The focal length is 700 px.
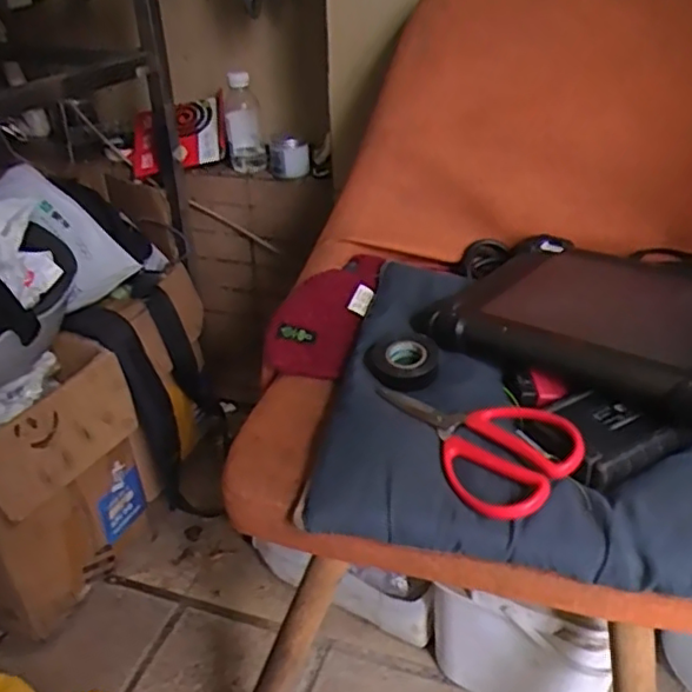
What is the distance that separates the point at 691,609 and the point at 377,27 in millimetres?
834

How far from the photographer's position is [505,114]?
2.613 ft

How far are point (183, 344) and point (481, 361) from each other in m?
0.615

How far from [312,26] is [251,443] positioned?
2.369 feet

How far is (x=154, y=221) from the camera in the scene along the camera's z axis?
1.138 metres

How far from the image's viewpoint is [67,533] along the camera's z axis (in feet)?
3.041

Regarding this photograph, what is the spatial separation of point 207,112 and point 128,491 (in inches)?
24.60

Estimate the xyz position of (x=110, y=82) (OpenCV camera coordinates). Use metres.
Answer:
(-0.357, -0.398, 1.055)

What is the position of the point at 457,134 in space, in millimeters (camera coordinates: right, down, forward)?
(129, -244, 806)

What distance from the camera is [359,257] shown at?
0.789 m

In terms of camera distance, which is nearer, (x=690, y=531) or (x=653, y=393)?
(x=690, y=531)

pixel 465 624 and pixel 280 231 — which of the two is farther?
pixel 280 231

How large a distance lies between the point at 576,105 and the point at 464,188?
0.151 m

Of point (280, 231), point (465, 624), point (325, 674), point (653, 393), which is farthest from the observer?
point (280, 231)

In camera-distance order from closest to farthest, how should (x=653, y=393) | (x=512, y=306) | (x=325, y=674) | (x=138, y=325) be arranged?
(x=653, y=393), (x=512, y=306), (x=325, y=674), (x=138, y=325)

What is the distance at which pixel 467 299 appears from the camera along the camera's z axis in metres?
0.696

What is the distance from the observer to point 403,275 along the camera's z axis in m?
0.769

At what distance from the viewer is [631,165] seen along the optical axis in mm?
766

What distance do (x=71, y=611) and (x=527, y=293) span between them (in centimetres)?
75.8

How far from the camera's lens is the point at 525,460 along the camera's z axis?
1.764 ft

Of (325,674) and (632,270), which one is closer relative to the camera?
(632,270)

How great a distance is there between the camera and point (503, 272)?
0.741 m

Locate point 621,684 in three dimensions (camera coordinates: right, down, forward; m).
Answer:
(0.237, 0.291, 0.600)
